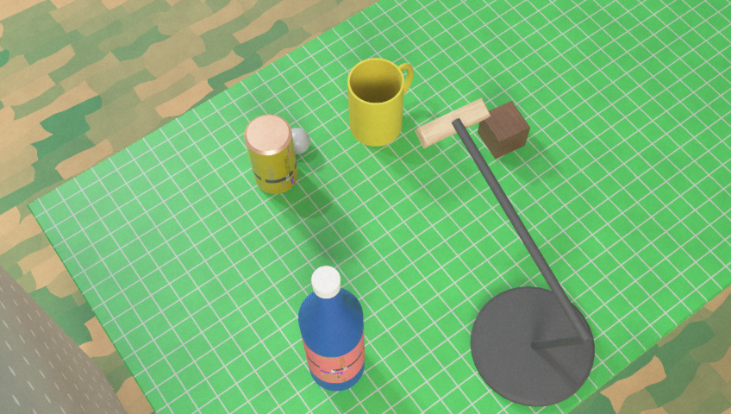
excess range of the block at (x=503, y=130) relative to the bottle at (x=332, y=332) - 0.3 m
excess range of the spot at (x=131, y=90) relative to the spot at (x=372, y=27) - 0.8 m
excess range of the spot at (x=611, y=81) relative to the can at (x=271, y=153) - 0.2 m
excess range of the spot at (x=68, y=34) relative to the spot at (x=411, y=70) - 1.0 m
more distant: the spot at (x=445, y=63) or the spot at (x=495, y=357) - The spot at (x=445, y=63)
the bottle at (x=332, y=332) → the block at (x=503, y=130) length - 0.5 m
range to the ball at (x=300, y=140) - 1.3 m
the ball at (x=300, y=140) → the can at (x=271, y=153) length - 0.1 m
